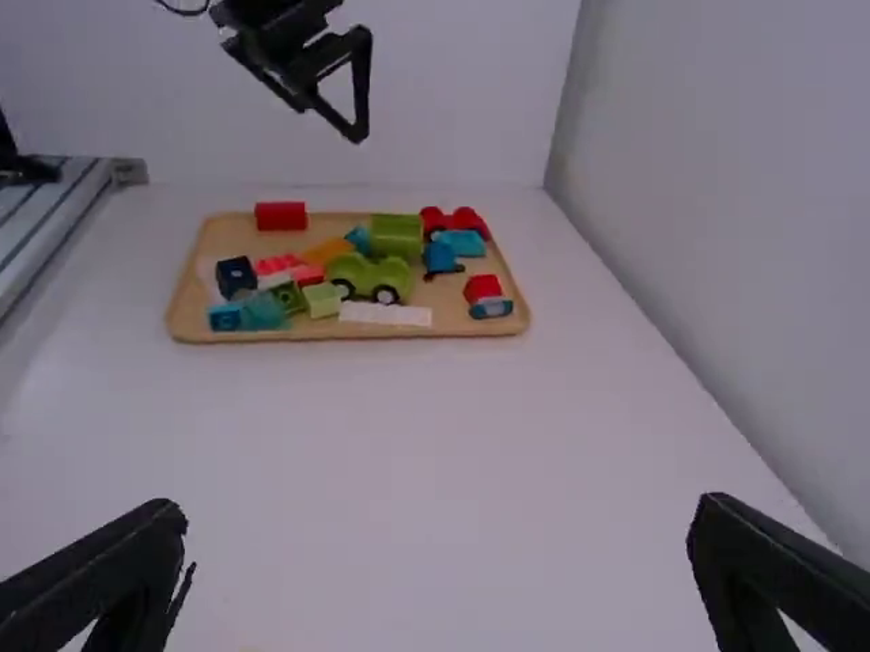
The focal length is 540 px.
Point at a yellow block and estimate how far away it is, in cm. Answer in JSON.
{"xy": [333, 247], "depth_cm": 63.5}
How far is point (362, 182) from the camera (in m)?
0.845
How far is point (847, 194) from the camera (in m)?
0.410
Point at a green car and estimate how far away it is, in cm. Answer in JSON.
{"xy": [385, 281], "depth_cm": 57.9}
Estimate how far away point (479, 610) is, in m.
0.337
